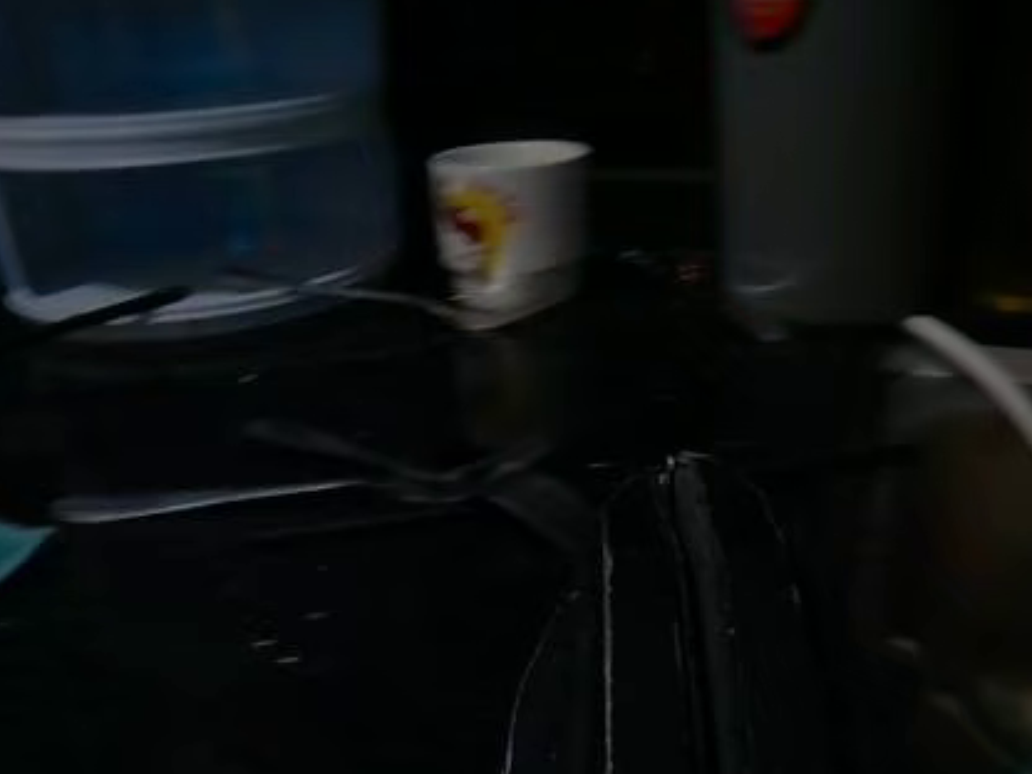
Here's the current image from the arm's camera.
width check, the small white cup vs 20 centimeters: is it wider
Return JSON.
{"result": false}

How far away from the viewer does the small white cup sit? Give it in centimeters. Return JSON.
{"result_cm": 52.3}

